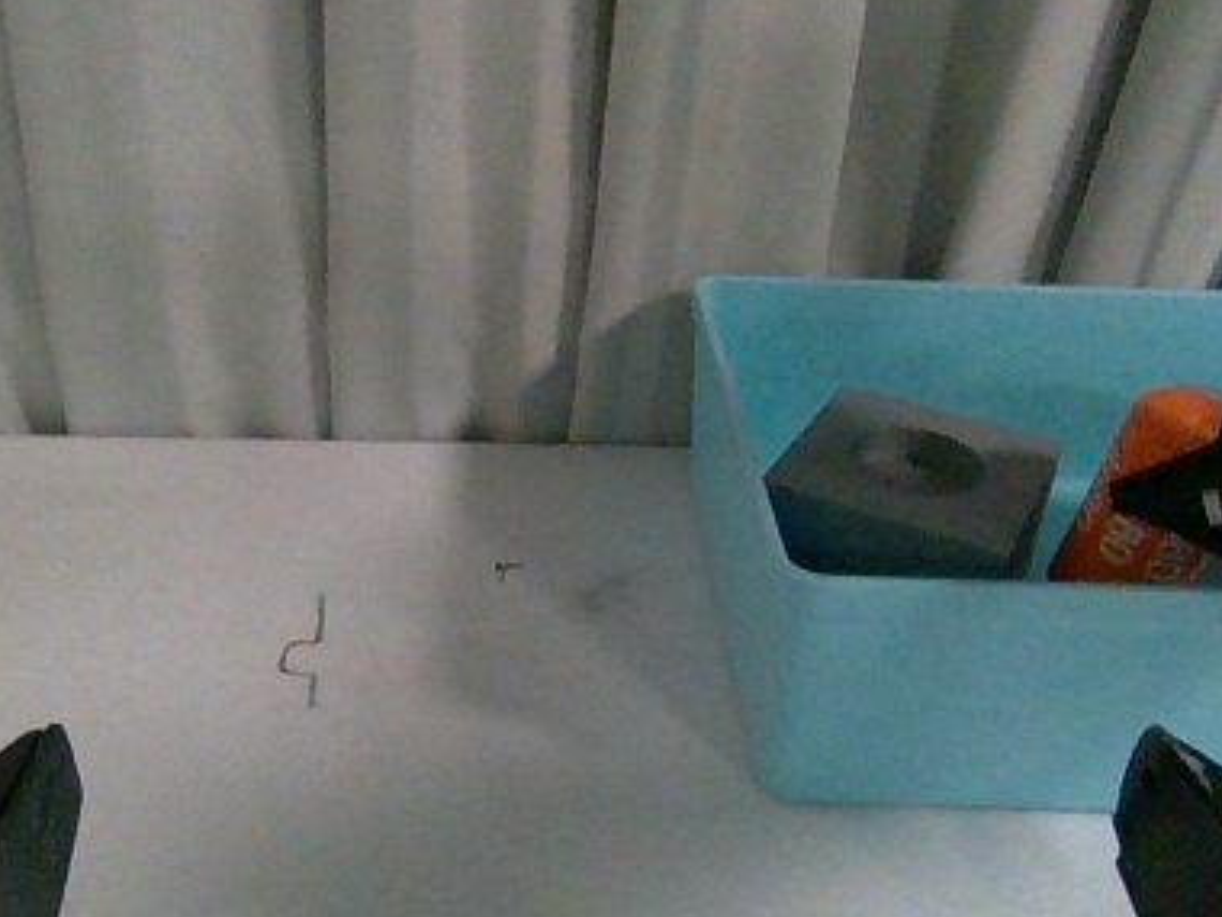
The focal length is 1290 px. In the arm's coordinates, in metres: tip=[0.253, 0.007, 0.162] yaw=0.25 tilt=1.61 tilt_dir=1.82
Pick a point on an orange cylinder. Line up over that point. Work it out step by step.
Orange cylinder: pixel (1111, 548)
Where the gripper would land: below the picture
Gap right in the picture ≈ 0.231 m
Gap up in the picture ≈ 0.312 m
Picture right, in the arm's axes = (cos(yaw), sin(yaw)) = (cos(0.25), sin(0.25)) = (0.969, 0.247)
Picture up, in the arm's axes = (-sin(yaw), cos(yaw)) = (-0.247, 0.969)
Move = gap right · picture right + gap up · picture up = 0.231 · (0.969, 0.247) + 0.312 · (-0.247, 0.969) = (0.147, 0.359) m
Target = tip + move = (0.253, 0.007) + (0.147, 0.359) = (0.400, 0.366) m
Distance to move = √(0.147² + 0.359²) = 0.388 m
Already lined up (within 0.02 m)? 0.388 ≥ 0.02, so no
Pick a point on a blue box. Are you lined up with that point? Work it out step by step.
Blue box: pixel (924, 693)
Where the gripper would land: below the picture
Gap right in the picture ≈ 0.149 m
Gap up in the picture ≈ 0.253 m
Picture right, in the arm's axes = (cos(yaw), sin(yaw)) = (cos(0.25), sin(0.25)) = (0.969, 0.247)
Picture up, in the arm's axes = (-sin(yaw), cos(yaw)) = (-0.247, 0.969)
Move = gap right · picture right + gap up · picture up = 0.149 · (0.969, 0.247) + 0.253 · (-0.247, 0.969) = (0.082, 0.282) m
Target = tip + move = (0.253, 0.007) + (0.082, 0.282) = (0.335, 0.289) m
Distance to move = √(0.082² + 0.282²) = 0.294 m
Lined up (within 0.02 m)? 0.294 ≥ 0.02, so no
